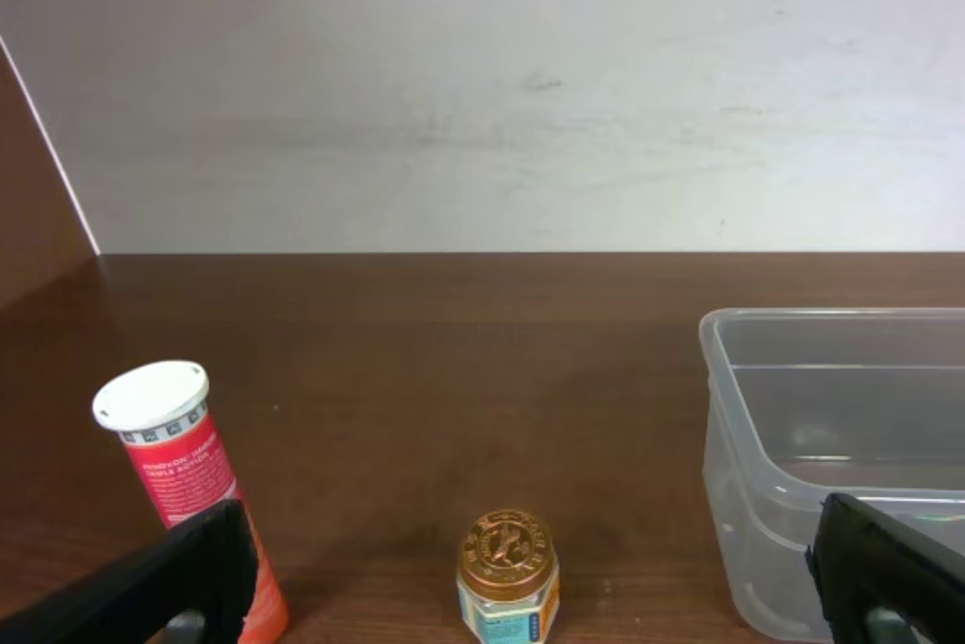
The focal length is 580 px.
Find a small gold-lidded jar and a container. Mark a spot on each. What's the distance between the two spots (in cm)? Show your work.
Small gold-lidded jar: pixel (508, 560), depth ≈ 23.7 cm
Container: pixel (928, 410), depth ≈ 31.4 cm
Offset across the image ≈ 23.1 cm
Depth offset = 31.4 - 23.7 = 7.7 cm
Straight-line distance = √(offset across the image² + depth offset²) = √(23.1² + 7.7²) = 24.3 cm
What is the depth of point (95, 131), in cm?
62.6
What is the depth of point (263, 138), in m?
0.61
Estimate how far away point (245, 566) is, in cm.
9.2
